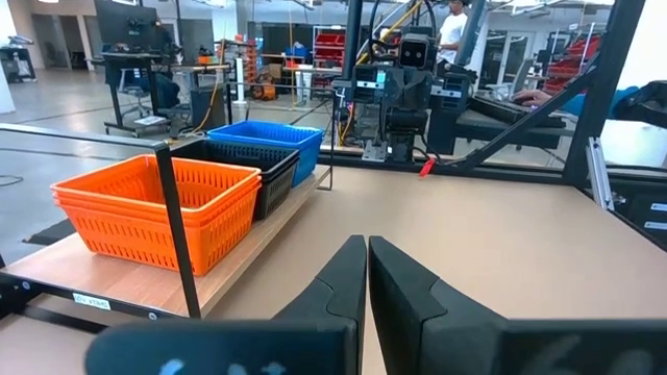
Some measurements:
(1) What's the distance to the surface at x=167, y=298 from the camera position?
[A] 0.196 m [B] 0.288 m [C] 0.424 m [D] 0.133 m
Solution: [B] 0.288 m
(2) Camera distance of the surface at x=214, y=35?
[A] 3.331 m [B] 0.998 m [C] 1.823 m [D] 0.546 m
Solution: [A] 3.331 m
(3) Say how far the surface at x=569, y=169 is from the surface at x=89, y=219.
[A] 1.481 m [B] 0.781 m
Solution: [B] 0.781 m
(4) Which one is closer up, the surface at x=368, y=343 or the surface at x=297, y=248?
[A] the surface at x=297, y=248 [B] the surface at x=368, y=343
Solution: [B] the surface at x=368, y=343
